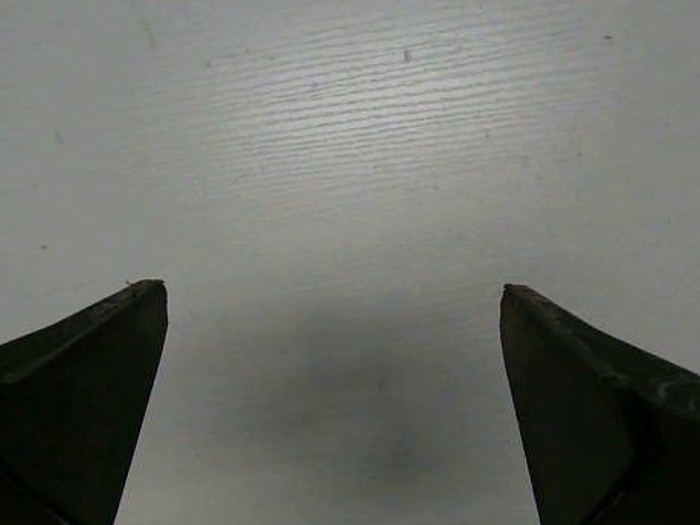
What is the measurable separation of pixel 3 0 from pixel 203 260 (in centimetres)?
15.3

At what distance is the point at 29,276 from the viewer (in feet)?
0.933

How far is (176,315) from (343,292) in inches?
3.14

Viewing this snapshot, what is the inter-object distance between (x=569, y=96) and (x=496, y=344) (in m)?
0.116

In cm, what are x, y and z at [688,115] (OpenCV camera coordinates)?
(15.1, -6.6, 26.2)

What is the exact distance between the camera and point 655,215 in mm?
267

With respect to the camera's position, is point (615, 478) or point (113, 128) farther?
point (113, 128)

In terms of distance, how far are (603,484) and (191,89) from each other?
241 mm

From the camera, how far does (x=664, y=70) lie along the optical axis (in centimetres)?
26.0

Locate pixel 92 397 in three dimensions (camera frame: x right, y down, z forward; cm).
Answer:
(-4.8, 2.5, 11.2)

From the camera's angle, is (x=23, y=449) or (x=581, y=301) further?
(x=581, y=301)

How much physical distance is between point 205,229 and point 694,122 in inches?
8.93

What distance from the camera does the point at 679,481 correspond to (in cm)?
6.8

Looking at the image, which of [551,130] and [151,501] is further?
[151,501]

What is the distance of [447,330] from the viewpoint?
0.277 metres

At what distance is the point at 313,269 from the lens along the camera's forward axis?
277mm

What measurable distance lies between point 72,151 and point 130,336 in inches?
7.18

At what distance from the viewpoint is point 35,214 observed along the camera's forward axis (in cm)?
28.1

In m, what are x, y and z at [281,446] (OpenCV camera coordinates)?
(-0.032, 0.086, 0.287)

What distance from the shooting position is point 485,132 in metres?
0.267

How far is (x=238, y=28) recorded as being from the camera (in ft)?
0.878

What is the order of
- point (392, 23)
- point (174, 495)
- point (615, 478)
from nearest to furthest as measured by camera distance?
point (615, 478), point (392, 23), point (174, 495)

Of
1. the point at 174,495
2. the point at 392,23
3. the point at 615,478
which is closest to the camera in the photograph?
the point at 615,478
